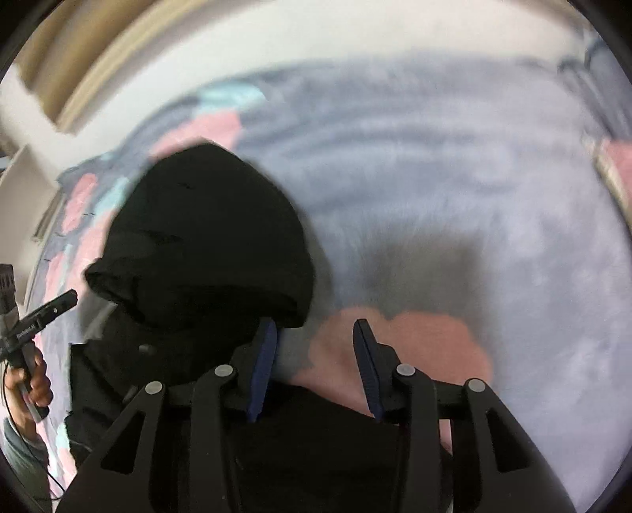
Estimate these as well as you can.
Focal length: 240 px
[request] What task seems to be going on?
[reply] A gripper seems to be handling a piece of clothing on a bed.
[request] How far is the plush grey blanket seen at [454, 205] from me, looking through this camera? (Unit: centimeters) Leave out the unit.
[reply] 17.0
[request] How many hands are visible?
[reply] One hand
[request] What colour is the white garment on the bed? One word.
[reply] Black
